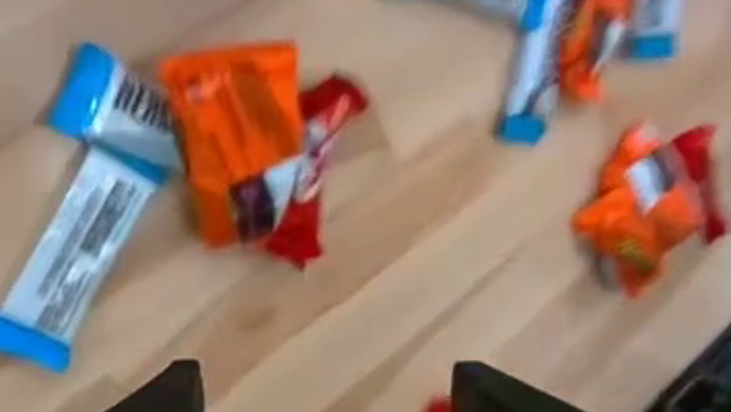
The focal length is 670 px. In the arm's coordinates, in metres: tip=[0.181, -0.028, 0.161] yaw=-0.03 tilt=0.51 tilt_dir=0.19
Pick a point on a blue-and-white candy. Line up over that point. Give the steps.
Blue-and-white candy: at (77, 250)
Spot straight below the gripper: (84, 229)
Gap right in the picture ≈ -0.004 m
Gap up in the picture ≈ -0.008 m
Picture right, in the arm's axes = (cos(yaw), sin(yaw)) = (cos(-0.03), sin(-0.03)) = (1.000, -0.030)
Picture up, in the arm's axes = (-sin(yaw), cos(yaw)) = (0.030, 1.000)
Move = gap right × picture right + gap up × picture up = -0.004 × (1.000, -0.030) + (-0.008) × (0.030, 1.000) = (-0.004, -0.008) m
Target = tip + move = (0.181, -0.028) + (-0.004, -0.008) = (0.177, -0.036) m
Distance to move = √((-0.004)² + (-0.008)²) = 0.009 m
Lined up before moving (within 0.02 m)? 0.009 < 0.02, so yes
